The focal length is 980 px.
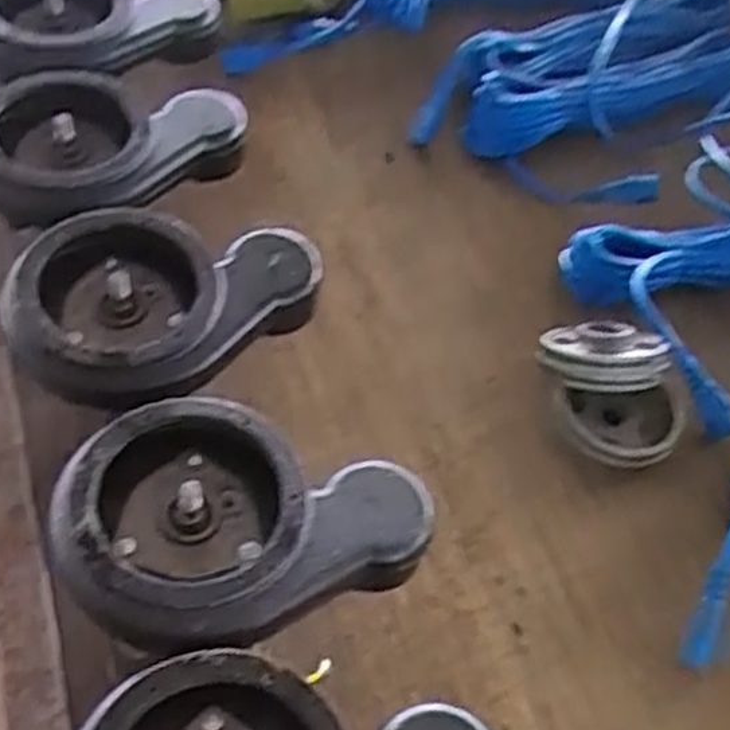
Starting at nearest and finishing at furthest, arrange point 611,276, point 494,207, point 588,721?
1. point 588,721
2. point 611,276
3. point 494,207

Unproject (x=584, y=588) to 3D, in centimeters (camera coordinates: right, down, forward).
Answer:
(14.6, 14.9, 67.0)

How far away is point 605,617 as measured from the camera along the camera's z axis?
65.8 cm

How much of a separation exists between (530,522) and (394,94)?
1.547ft

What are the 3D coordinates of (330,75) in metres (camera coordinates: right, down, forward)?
(-0.036, -0.295, 0.983)

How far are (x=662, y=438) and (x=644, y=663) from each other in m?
0.166

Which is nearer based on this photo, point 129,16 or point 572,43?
point 129,16

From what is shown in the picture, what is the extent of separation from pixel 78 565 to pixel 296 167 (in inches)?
20.02

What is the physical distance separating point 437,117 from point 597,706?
552 millimetres

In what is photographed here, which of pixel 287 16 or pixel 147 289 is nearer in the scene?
pixel 147 289

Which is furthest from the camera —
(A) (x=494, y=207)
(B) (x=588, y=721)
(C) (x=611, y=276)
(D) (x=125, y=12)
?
(A) (x=494, y=207)

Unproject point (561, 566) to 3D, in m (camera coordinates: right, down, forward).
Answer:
(0.133, 0.136, 0.676)

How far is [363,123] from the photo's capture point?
93.8cm

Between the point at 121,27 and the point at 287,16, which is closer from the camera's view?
the point at 121,27

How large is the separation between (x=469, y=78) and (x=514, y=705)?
1.887 ft

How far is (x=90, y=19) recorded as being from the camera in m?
0.675

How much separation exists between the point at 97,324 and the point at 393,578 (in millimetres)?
208

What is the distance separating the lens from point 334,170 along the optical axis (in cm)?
88.3

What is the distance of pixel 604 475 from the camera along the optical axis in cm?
72.7

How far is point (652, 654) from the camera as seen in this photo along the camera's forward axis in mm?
643

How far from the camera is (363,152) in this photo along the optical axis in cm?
91.5

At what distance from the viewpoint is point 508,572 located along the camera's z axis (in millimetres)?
663

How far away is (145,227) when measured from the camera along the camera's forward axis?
0.552 metres
